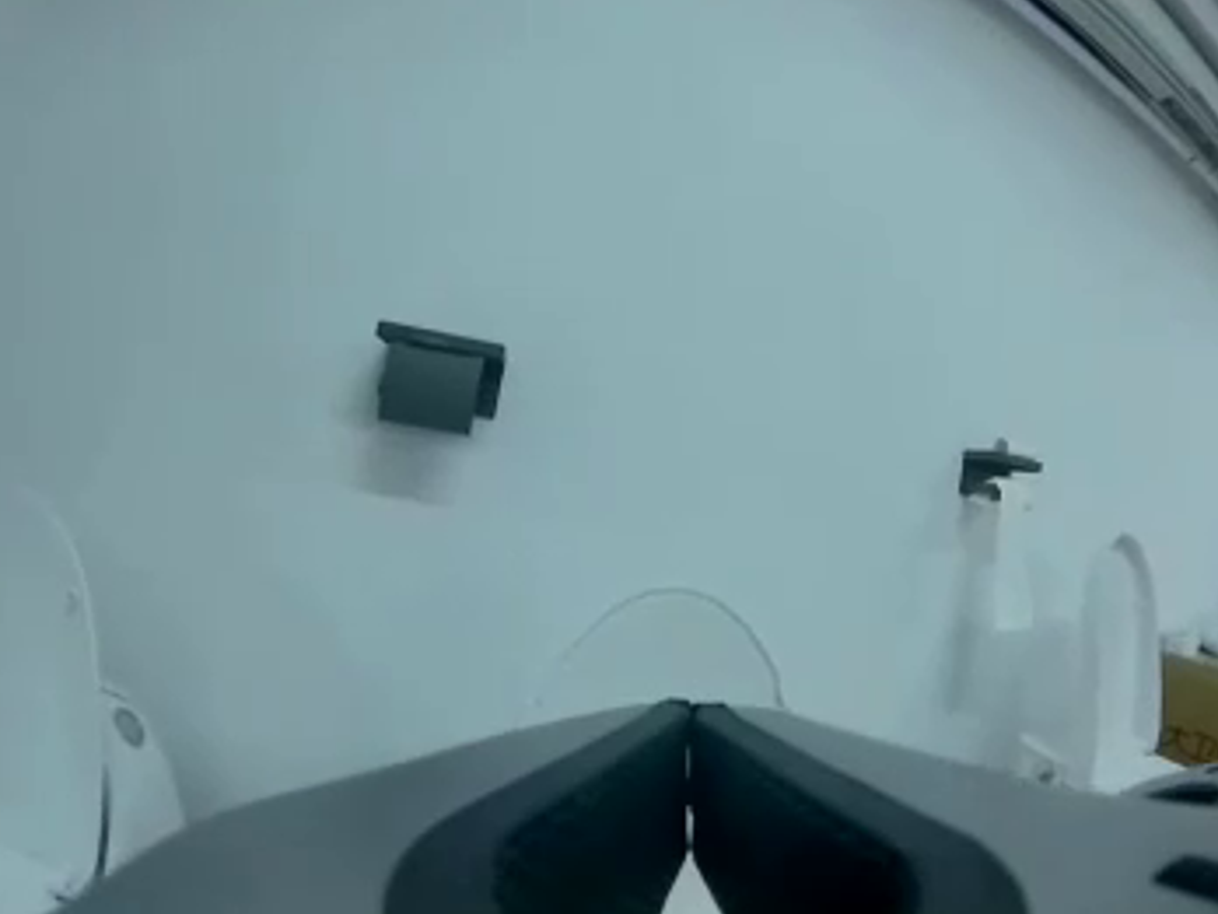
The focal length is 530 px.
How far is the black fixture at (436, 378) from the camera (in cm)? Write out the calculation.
Actual span ≈ 13.2 cm
Edge pixels: (428, 429), (444, 332)
Apparent span = √((444 - 428)² + (429 - 332)²) = 98 px
Distance from the camera = focal length × actual span / apparent span = 530 × 13.2 / 98 = 71.4 cm
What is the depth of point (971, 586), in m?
1.094
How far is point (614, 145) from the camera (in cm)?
83.9
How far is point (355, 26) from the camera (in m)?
0.693
